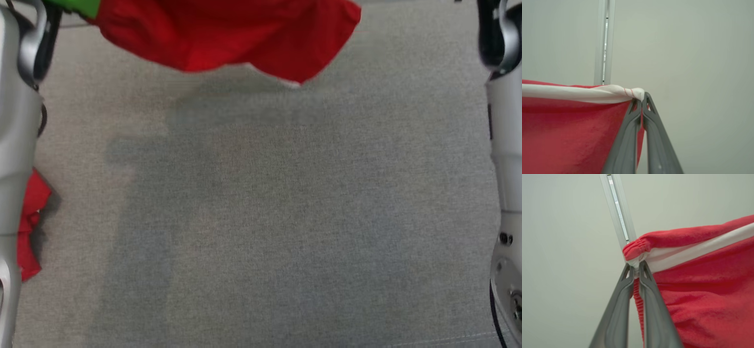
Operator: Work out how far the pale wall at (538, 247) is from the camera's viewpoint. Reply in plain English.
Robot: The camera is 0.427 metres from the pale wall at (538, 247).
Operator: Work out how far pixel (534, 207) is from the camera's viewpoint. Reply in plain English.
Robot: The camera is 0.410 metres from pixel (534, 207).
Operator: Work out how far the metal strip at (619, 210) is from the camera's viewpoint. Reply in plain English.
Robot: The camera is 0.508 metres from the metal strip at (619, 210).
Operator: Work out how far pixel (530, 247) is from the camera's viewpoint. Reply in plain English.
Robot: The camera is 0.419 metres from pixel (530, 247).
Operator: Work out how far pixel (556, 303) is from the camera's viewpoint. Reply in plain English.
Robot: The camera is 0.466 metres from pixel (556, 303).
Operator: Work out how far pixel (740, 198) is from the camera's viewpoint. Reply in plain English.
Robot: The camera is 0.642 metres from pixel (740, 198).
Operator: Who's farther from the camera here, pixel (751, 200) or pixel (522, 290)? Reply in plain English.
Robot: Pixel (751, 200) is farther.
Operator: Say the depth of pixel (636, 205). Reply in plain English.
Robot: 0.520 metres from the camera.
